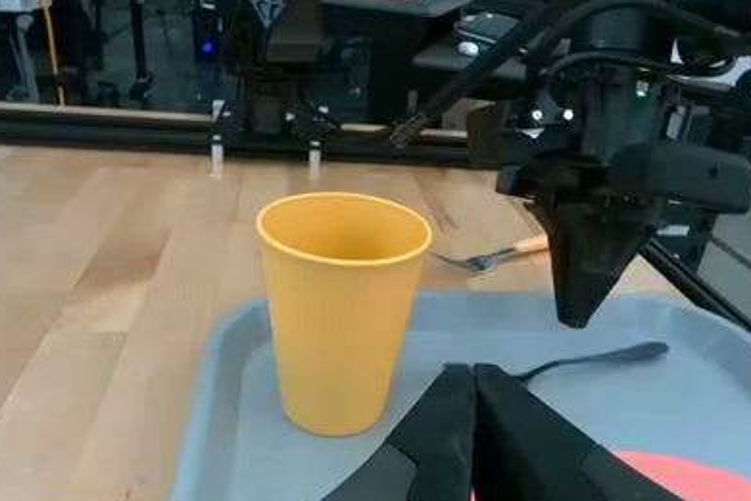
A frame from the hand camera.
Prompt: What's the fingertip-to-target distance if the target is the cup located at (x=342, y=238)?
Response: 22.4 cm

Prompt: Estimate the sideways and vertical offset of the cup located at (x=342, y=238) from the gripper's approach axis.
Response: 4.7 cm to the left and 3.4 cm down

